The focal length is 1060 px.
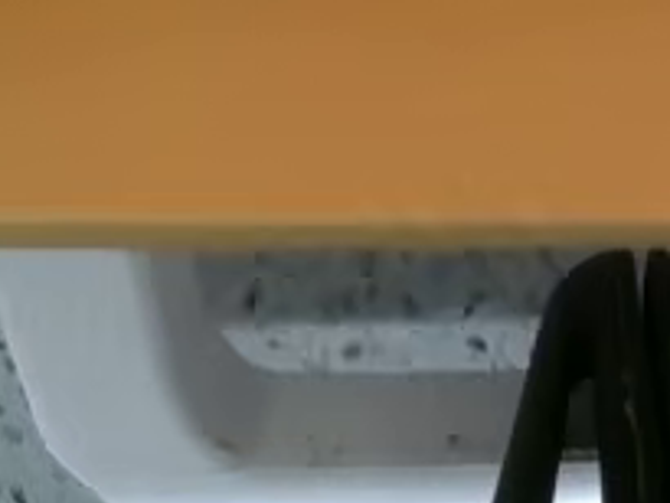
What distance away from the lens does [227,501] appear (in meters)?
0.131

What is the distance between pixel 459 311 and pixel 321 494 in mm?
29

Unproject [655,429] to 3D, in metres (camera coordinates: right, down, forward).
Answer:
(0.029, 0.016, 0.091)

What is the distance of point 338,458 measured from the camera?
130 mm

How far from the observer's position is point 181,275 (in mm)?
129

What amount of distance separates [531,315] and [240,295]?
0.123 feet

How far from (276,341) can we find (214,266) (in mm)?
13

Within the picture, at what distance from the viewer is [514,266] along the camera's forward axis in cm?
13.4

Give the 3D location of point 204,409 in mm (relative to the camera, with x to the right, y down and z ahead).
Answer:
(-15, 19, 128)

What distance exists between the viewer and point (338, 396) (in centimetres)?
13.9

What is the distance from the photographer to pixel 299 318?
0.141m

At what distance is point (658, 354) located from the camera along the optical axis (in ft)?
0.320

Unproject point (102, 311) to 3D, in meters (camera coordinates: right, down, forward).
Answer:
(-0.024, 0.007, 0.119)

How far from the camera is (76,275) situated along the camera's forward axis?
11.6 cm

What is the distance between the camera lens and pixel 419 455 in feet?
0.425
